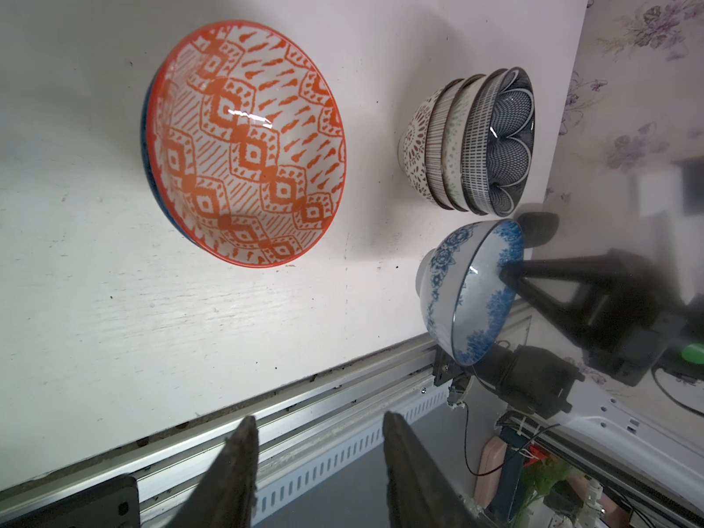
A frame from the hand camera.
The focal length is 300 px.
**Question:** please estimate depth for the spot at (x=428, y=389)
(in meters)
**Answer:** The spot at (x=428, y=389) sits about 0.496 m away.

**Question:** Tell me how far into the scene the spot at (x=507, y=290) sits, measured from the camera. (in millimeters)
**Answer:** The spot at (x=507, y=290) sits about 295 mm away.

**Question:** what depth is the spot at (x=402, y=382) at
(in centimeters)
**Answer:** It's roughly 44.7 cm from the lens.

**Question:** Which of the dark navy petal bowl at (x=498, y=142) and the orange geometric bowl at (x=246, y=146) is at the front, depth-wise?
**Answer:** The orange geometric bowl is closest.

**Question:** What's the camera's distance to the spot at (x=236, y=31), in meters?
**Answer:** 0.139 m from the camera.

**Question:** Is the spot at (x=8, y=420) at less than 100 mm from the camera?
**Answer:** no

